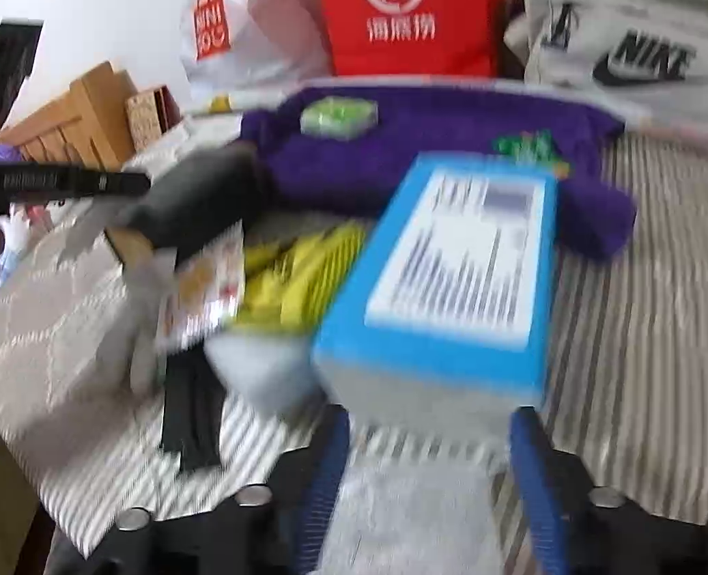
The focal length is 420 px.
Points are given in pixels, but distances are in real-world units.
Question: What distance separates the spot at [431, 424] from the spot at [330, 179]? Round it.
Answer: 20cm.

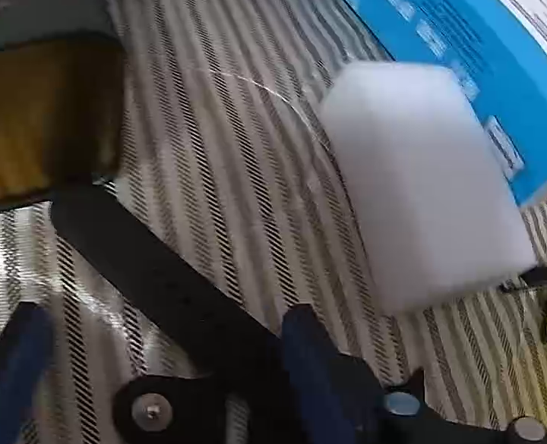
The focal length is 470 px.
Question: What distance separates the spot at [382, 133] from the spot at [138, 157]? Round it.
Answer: 8cm.

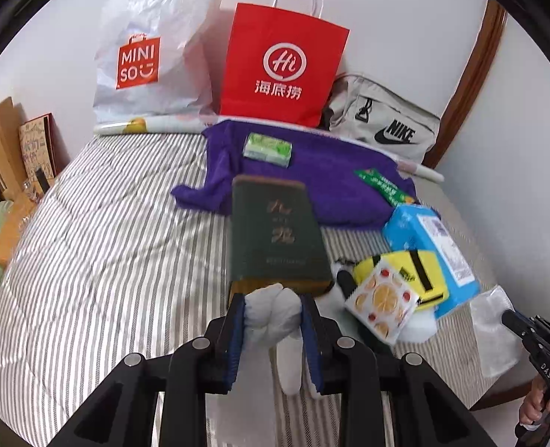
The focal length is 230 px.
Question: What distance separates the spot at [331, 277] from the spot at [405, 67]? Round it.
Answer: 67cm.

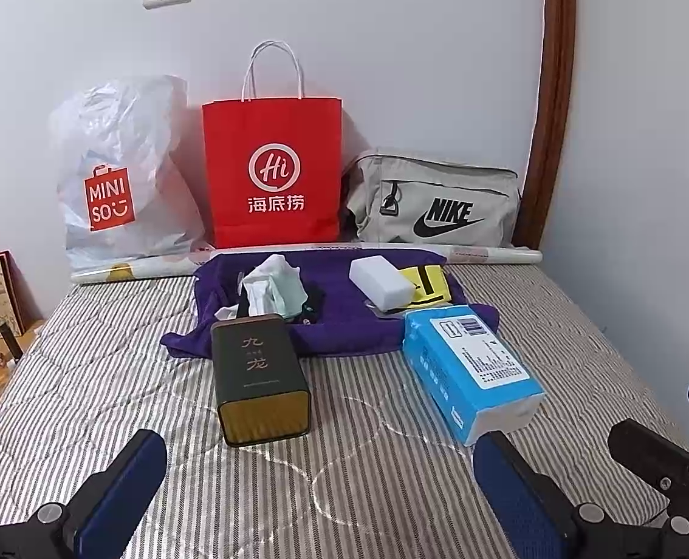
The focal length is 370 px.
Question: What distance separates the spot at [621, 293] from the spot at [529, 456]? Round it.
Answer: 49cm.

